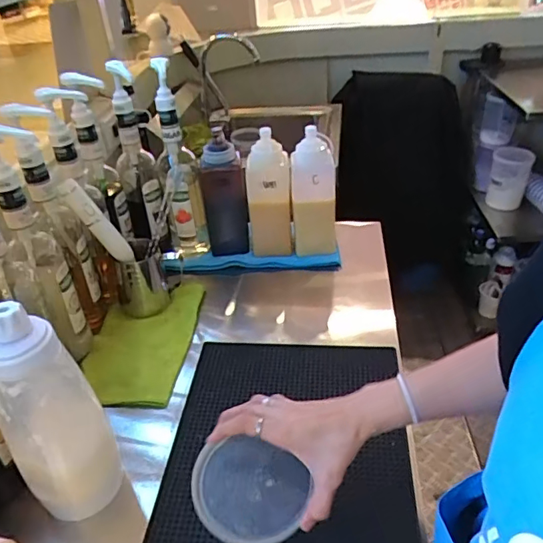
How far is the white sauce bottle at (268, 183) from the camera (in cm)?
94.2
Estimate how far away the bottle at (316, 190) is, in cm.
92.3
